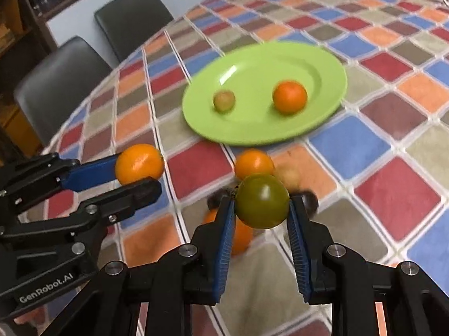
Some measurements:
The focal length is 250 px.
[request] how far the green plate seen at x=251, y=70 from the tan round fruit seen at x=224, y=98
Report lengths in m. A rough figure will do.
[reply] about 0.09 m
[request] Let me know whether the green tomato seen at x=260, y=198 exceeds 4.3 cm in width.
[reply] no
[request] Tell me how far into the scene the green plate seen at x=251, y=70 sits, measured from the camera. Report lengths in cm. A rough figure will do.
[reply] about 37 cm
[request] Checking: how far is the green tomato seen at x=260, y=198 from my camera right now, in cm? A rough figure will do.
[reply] about 11 cm
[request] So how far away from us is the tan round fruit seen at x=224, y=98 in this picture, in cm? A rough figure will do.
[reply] about 30 cm
